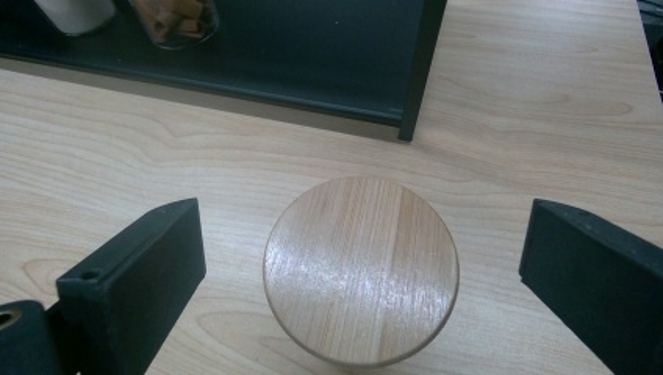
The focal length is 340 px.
Q1. How far away does the spot at pixel (174, 152) sit from the point where this was shot?
A1. The spot at pixel (174, 152) sits 25.5 cm from the camera.

Q2. What depth does the camera see the spot at pixel (376, 275) at?
A2. The camera's distance to the spot at pixel (376, 275) comes out to 11.4 cm.

Q3. What's the camera depth reading for the spot at pixel (35, 285)?
A3. Measured from the camera, the spot at pixel (35, 285) is 21.0 cm away.

Q4. Compute the depth of the spot at pixel (544, 94) in camera coordinates.
A4. The estimated depth of the spot at pixel (544, 94) from the camera is 26.0 cm.

Q5. Is the spot at pixel (121, 136) less than 20 cm from the camera? Write 1 for yes and 0 for no.
A5. 0

Q6. How far does the camera sit from the spot at pixel (272, 217)?
A6. The image puts the spot at pixel (272, 217) at a depth of 22.3 cm.

Q7. What depth would a depth sensor at the camera report for the spot at pixel (646, 352)?
A7. From the lens, the spot at pixel (646, 352) is about 6.1 cm away.

